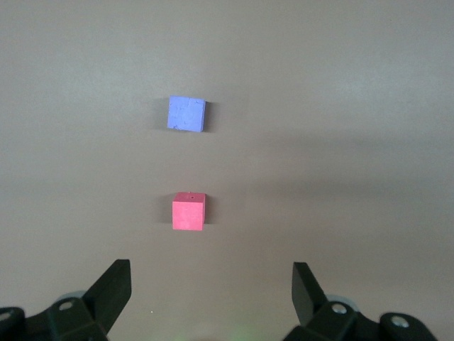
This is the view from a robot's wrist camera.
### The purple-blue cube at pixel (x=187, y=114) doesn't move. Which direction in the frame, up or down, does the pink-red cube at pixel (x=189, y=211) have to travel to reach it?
up

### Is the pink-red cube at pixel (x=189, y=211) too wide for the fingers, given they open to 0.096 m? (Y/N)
N

